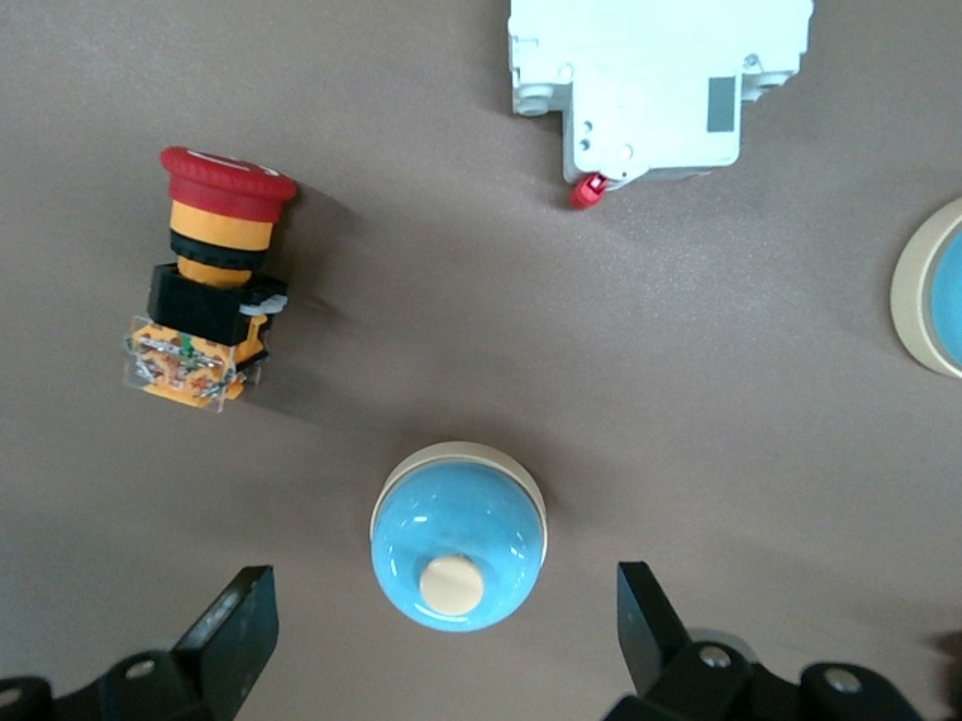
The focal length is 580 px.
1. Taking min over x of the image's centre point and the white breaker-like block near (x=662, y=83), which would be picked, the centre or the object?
the centre
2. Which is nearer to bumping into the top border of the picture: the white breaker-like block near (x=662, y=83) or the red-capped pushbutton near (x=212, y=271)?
the white breaker-like block
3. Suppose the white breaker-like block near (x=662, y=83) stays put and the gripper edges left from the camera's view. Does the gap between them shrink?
no
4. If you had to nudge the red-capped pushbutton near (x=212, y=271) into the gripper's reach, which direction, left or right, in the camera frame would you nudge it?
right
